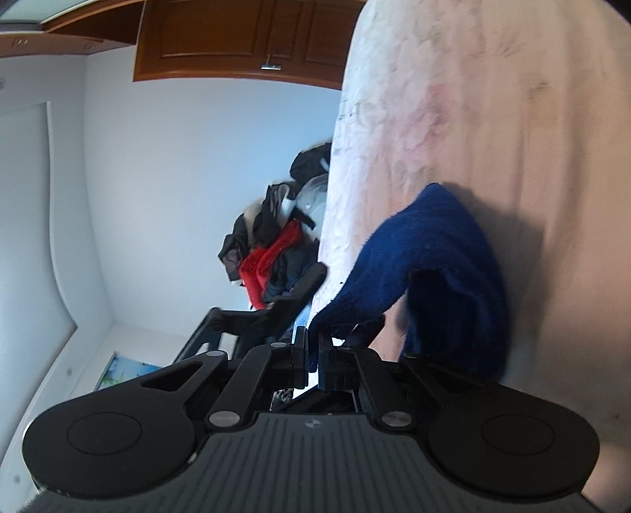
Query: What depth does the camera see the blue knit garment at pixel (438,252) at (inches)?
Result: 3.7 inches
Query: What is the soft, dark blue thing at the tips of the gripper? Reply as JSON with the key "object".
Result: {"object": "cloth"}
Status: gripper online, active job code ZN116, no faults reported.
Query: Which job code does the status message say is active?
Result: ZN116
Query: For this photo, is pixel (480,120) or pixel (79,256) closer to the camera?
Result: pixel (480,120)
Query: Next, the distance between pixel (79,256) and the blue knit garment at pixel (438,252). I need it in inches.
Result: 122.8 inches
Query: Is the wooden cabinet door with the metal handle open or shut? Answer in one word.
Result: Shut
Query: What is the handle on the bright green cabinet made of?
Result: The cabinet is brown, not green; its handle looks metal.
